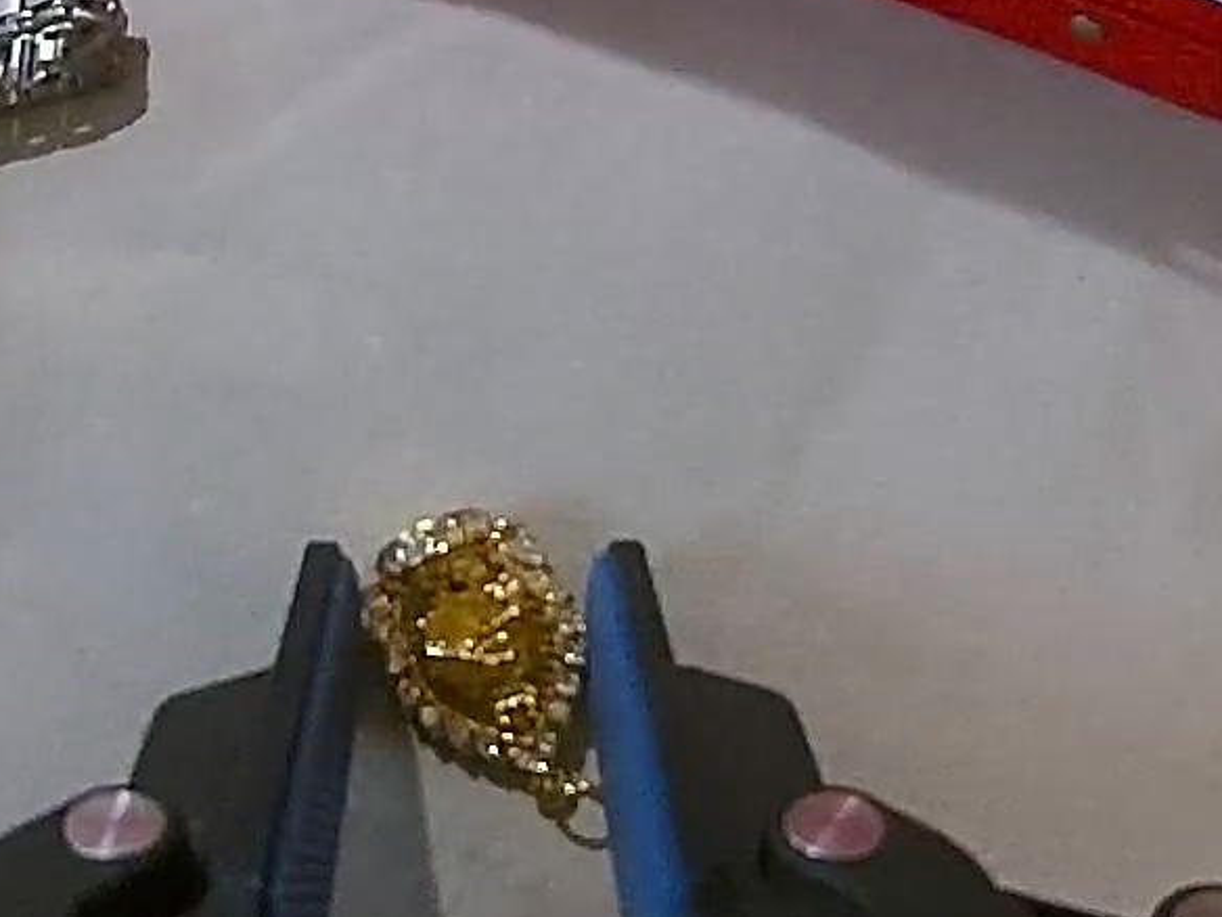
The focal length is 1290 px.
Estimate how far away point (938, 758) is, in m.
0.12
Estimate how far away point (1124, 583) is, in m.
0.12
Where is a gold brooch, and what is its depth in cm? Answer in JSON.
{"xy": [473, 627], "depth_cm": 12.1}
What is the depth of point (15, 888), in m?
0.07
